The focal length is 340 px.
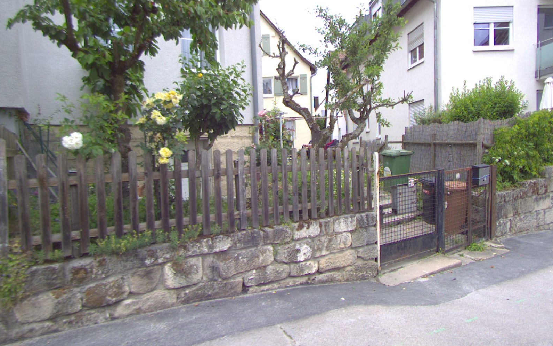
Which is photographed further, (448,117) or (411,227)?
(448,117)

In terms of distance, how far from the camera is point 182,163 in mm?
3207

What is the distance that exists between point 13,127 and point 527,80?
14.4m

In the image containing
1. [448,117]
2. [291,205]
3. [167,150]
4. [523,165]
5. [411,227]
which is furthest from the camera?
[448,117]

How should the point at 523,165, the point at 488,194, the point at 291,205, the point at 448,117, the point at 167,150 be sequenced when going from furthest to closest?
the point at 448,117 > the point at 523,165 > the point at 488,194 > the point at 291,205 > the point at 167,150

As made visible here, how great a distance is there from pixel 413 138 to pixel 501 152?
3.15 meters

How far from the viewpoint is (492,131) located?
6.94m

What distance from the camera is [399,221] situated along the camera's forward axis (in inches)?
281

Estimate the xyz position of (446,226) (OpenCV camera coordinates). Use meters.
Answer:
(3.18, 0.96, 6.49)

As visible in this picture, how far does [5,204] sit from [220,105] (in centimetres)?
259

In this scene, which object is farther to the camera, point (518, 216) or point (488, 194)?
point (518, 216)

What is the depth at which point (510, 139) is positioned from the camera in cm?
710

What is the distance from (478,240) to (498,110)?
3.30m

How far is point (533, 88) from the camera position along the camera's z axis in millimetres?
12148

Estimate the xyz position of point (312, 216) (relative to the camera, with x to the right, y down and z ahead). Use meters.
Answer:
(0.43, 0.50, 4.12)

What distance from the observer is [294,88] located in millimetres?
5465

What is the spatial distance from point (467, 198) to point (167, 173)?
4946 mm

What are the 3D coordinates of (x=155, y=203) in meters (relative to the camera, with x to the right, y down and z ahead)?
(-1.12, 0.28, 3.16)

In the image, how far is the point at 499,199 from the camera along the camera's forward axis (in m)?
6.68

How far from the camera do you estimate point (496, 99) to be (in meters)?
7.67

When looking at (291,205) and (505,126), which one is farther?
(505,126)

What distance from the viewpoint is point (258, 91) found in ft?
23.5

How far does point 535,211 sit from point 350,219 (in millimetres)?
5521
